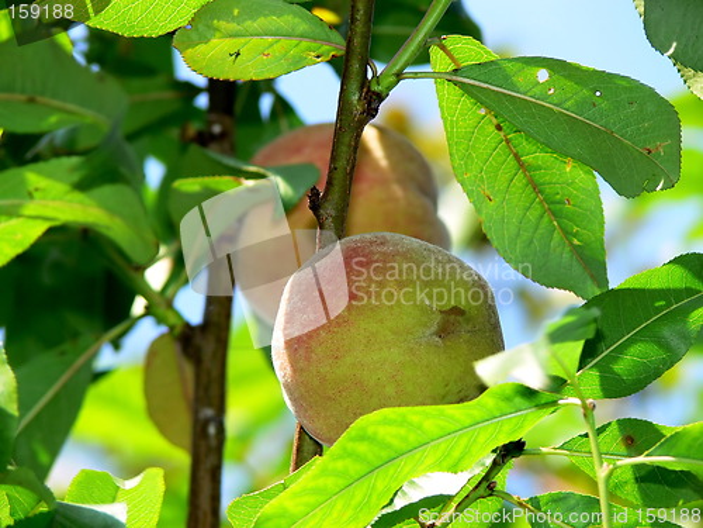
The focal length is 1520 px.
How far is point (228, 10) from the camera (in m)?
0.41
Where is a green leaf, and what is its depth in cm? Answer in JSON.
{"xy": [523, 186], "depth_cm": 45.8}
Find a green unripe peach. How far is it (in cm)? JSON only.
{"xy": [380, 331], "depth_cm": 39.7}
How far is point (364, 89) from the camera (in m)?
0.41
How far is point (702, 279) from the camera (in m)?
0.39
